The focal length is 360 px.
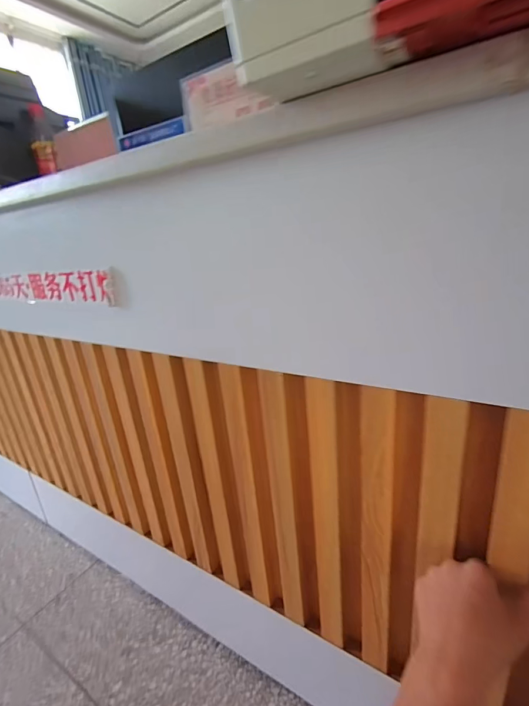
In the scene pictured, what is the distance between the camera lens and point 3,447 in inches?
44.60

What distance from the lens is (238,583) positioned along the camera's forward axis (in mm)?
660

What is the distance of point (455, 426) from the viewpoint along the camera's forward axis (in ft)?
1.116

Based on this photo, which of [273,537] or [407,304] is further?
[407,304]

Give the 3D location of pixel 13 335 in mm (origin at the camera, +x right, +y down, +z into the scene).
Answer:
(-576, -40, 819)

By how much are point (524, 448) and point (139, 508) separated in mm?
722

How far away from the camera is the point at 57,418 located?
83.6 centimetres

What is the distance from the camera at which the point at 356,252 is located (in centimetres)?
69.4

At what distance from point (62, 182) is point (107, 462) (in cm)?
55.5

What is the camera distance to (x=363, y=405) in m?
0.386

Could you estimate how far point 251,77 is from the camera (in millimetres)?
266

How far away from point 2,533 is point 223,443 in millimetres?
1063

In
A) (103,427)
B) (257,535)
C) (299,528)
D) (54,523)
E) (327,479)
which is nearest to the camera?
(327,479)

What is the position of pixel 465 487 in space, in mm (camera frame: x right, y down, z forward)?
(214, 143, 380)

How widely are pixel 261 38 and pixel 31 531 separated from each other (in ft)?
4.551

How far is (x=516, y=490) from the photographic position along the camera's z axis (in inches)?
13.13

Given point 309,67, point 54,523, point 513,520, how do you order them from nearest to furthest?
1. point 309,67
2. point 513,520
3. point 54,523

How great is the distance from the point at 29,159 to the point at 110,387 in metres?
0.689

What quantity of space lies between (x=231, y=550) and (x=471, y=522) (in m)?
0.412

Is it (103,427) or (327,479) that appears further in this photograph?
(103,427)

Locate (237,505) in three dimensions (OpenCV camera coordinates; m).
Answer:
(-0.043, 0.243, 0.569)

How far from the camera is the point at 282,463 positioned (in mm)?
482

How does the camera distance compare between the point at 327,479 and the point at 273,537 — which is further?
the point at 273,537
